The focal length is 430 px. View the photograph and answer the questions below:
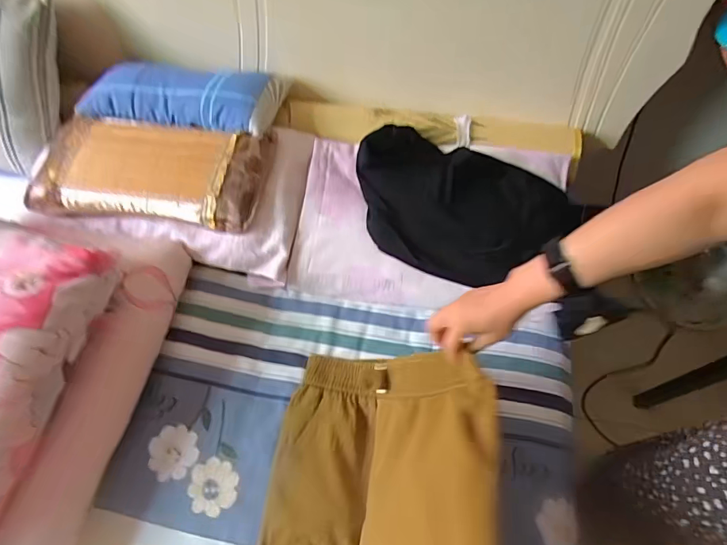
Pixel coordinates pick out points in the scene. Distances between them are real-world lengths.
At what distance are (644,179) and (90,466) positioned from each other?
4.402 feet

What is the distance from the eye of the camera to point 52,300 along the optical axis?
1.837ft

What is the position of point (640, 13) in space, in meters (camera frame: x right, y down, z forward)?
(0.458, -0.429, 0.707)

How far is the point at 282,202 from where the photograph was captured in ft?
2.662

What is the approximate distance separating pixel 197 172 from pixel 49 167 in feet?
0.945

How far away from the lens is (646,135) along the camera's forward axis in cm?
100.6

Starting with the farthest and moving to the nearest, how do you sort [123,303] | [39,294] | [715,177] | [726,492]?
[123,303] > [39,294] > [726,492] > [715,177]

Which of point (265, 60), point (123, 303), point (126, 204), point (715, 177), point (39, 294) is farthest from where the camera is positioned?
point (265, 60)

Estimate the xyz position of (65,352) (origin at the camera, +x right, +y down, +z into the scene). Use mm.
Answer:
(-392, 105, 562)

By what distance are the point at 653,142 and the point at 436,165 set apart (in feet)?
2.071

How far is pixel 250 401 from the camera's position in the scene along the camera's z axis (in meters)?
0.672

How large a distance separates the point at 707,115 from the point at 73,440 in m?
1.366

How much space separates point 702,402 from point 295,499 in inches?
46.47

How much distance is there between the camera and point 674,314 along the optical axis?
1.237 m

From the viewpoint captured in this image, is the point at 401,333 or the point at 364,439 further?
the point at 401,333

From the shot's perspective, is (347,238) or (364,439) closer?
(364,439)

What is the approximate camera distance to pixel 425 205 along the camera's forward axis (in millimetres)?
752

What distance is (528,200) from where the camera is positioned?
0.764 m

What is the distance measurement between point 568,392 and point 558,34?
62.1 cm

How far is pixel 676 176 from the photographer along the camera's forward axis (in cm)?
37.0

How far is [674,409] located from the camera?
1.210 metres

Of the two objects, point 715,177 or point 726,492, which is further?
point 726,492

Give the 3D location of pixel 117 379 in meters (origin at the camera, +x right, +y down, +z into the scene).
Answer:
(-0.376, 0.163, 0.651)
